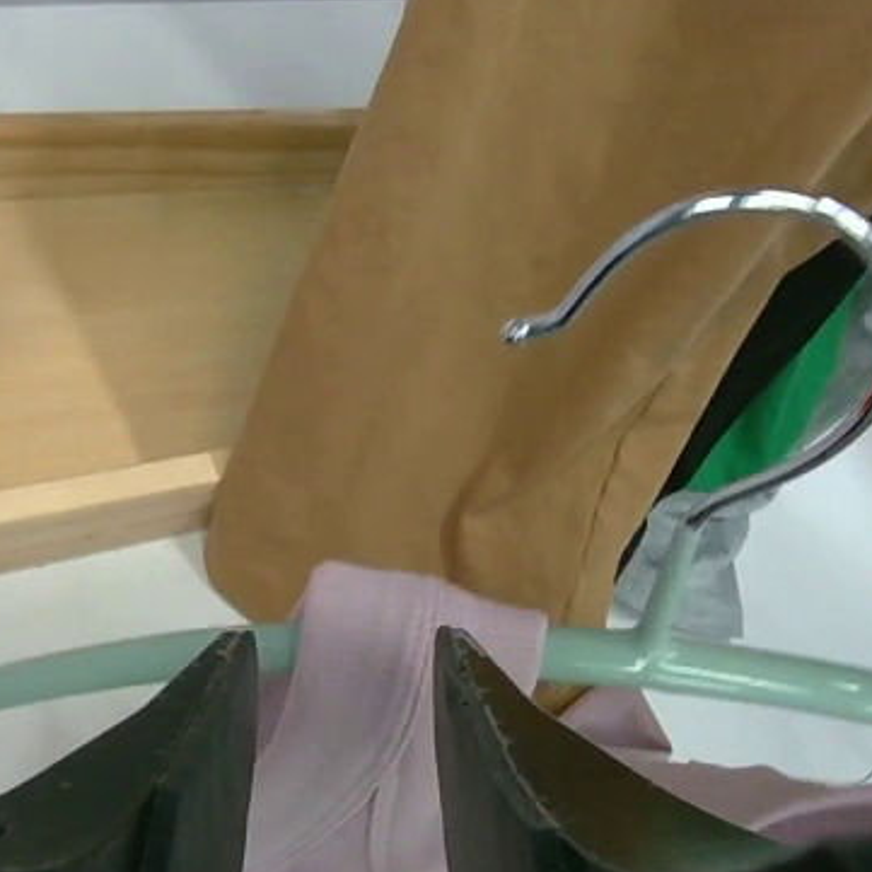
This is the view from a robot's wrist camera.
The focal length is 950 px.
Measure how far the fabric near column 561, row 95 is from the gripper's fingertips.
=> roughly 28.8 centimeters
Teleop check — nudging the hand 9.8 centimeters forward, would it still be short of the silver hook near column 863, row 235? True or false?
=> true
The silver hook near column 863, row 235, relative to the gripper: left side or right side?
=> right
